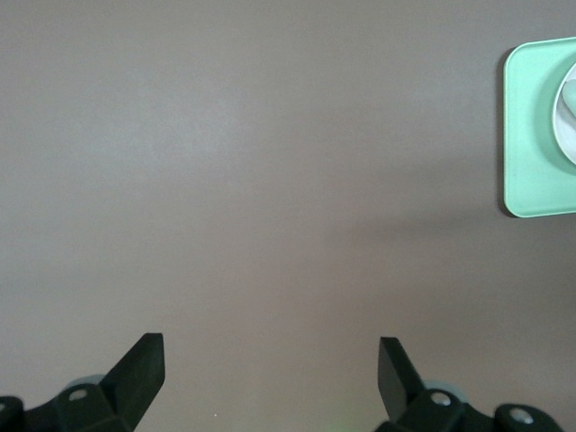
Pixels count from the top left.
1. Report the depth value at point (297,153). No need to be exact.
It's roughly 58 cm from the lens.
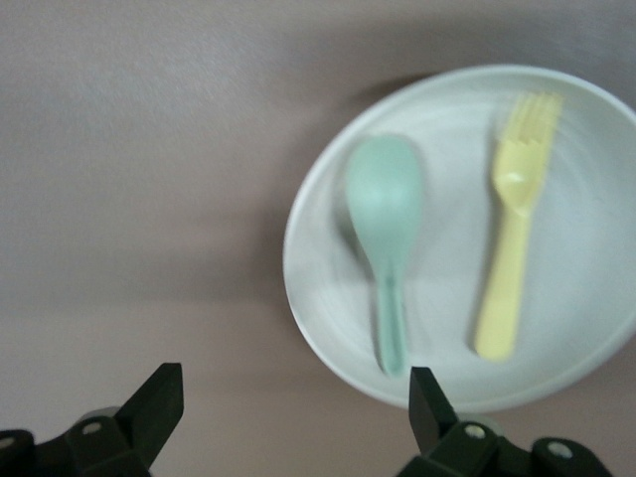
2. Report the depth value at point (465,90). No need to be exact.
It's roughly 18 cm from the lens.
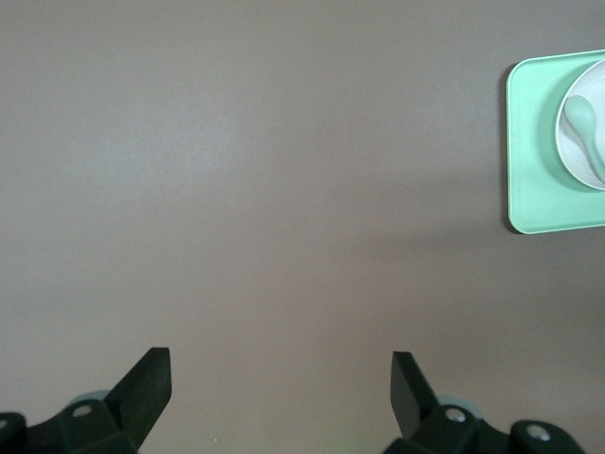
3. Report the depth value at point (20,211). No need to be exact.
It's roughly 59 cm from the lens.
